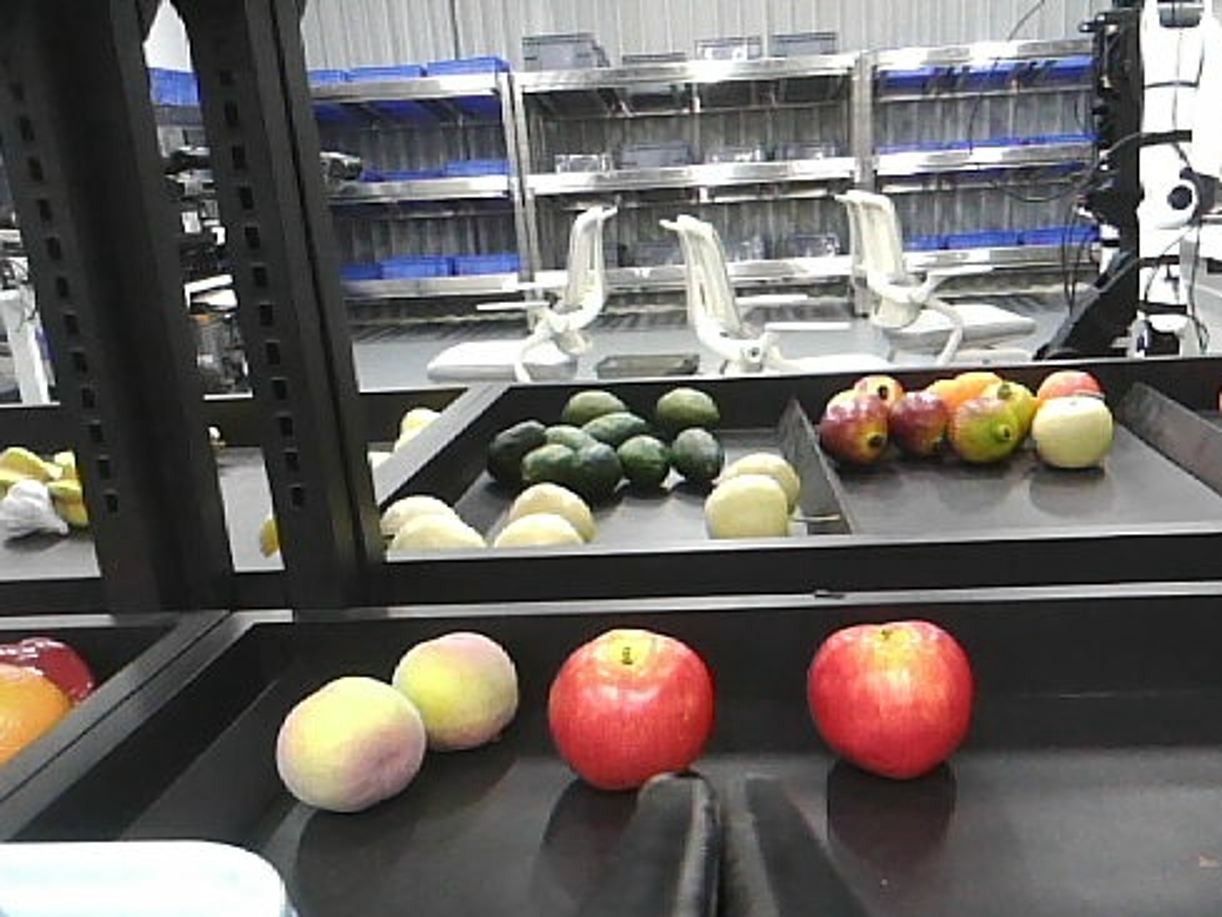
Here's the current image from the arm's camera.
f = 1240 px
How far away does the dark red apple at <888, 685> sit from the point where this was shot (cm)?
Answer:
Approximately 70.0 cm
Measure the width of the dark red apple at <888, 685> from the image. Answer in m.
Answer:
Approximately 0.094 m
